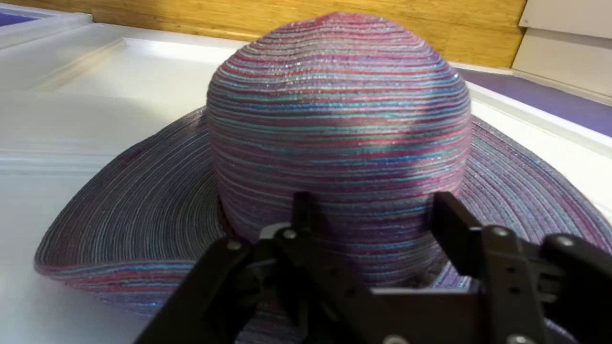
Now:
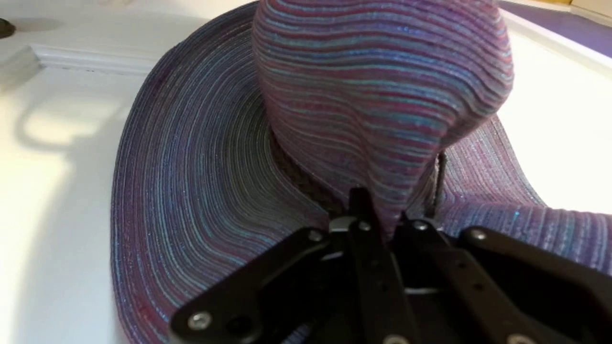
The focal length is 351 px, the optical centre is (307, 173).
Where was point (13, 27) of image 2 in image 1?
out of view
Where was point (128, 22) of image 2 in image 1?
[48, 108]
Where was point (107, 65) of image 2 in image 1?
[5, 164]
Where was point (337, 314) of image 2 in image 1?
on the gripper
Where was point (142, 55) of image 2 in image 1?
[54, 149]
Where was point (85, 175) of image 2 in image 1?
out of view
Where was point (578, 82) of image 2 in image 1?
[541, 147]
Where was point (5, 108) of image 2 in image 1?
out of view
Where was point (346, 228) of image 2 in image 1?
on the gripper
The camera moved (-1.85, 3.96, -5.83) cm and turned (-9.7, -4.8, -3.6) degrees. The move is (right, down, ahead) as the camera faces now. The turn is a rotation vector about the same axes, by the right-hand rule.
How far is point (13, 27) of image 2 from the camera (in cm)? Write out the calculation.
In image 1: out of view, so can't triangulate
Estimated depth: about 37.6 cm
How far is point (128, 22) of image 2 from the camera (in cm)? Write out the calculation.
In image 1: (48, 108)
Lens distortion: small
With the camera's turn undone = (48, 108) rotated by (9.7, 4.8, 3.6) degrees = (86, 34)
Disparity in x = 86 - 128 = -42 px
Pixels from centre = 86 - 307 = -221 px
Depth = (focal length * move right - pixels from centre * move ahead) / disparity = (351 * (-1.85) - (-221) * (-5.83)) / (-42) = (-649.35 - 1288.43) / (-42) = -1937.78 / (-42) = 46.1 cm
